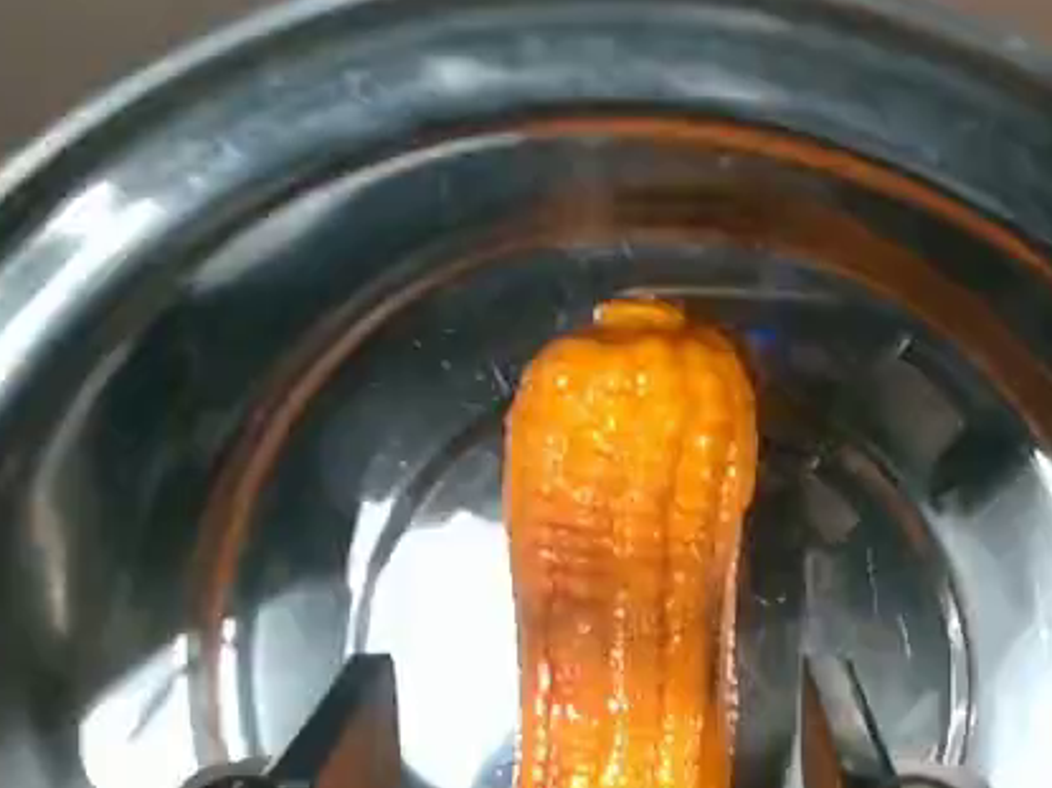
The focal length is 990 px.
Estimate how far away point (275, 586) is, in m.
0.220
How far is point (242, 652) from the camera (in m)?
0.219
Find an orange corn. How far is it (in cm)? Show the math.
Pixel: (635, 409)
Edge pixels: (520, 624), (731, 624)
Size in the image = 731 - 520 = 211 px
True size: about 3.9 cm
Distance = focal length * true size / size in the image = 990 * 3.9 / 211 = 18.3 cm
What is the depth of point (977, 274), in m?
0.188
